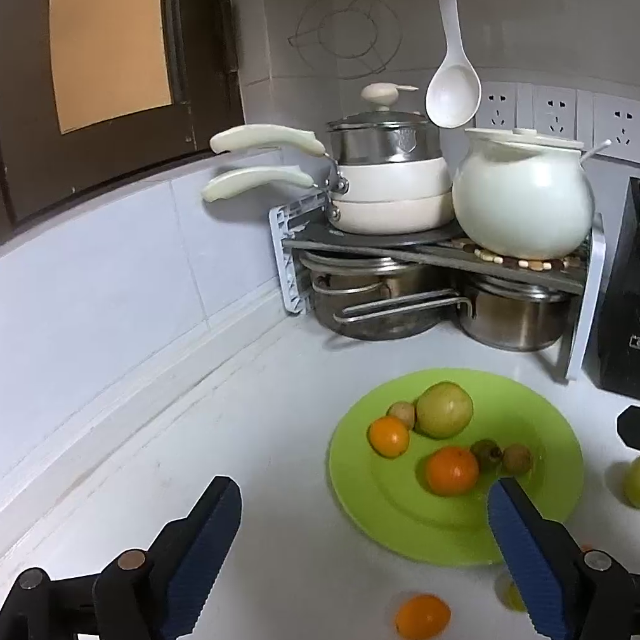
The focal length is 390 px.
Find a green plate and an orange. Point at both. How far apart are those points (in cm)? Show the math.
Green plate: at (384, 496), depth ≈ 29.9 cm
Orange: at (451, 468), depth ≈ 28.3 cm
Offset across the image ≈ 5.6 cm
Depth offset = 29.9 - 28.3 = 1.6 cm
Distance = sqrt(offset across the image^2 + depth offset^2) = sqrt(5.6^2 + 1.6^2) = 5.8 cm
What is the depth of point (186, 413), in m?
0.412
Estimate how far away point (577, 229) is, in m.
0.315
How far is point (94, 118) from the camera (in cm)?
29.2
